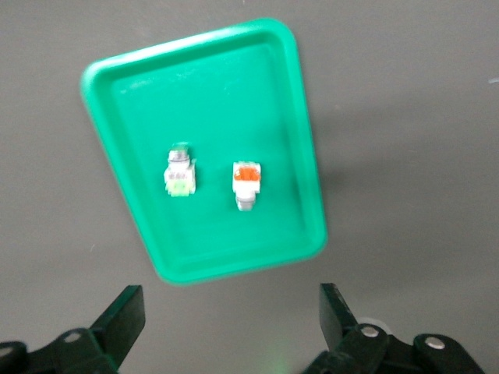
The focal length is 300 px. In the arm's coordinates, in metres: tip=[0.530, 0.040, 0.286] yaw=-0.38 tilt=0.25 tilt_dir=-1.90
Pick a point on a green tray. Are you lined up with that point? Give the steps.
Green tray: pixel (291, 102)
Where the gripper would land: (240, 172)
Offset right in the picture ≈ 0.068 m
Offset up in the picture ≈ 0.089 m
Picture right, in the arm's axes = (cos(yaw), sin(yaw)) = (cos(-0.38), sin(-0.38)) = (0.929, -0.371)
Picture up, in the arm's axes = (-sin(yaw), cos(yaw)) = (0.371, 0.929)
Move = offset right · picture right + offset up · picture up = 0.068 · (0.929, -0.371) + 0.089 · (0.371, 0.929) = (0.096, 0.057) m
New position = tip + move = (0.530, 0.040) + (0.096, 0.057) = (0.626, 0.097) m
Distance to move = √(0.096² + 0.057²) = 0.112 m
Lined up (within 0.02 m)? 0.112 ≥ 0.02, so no
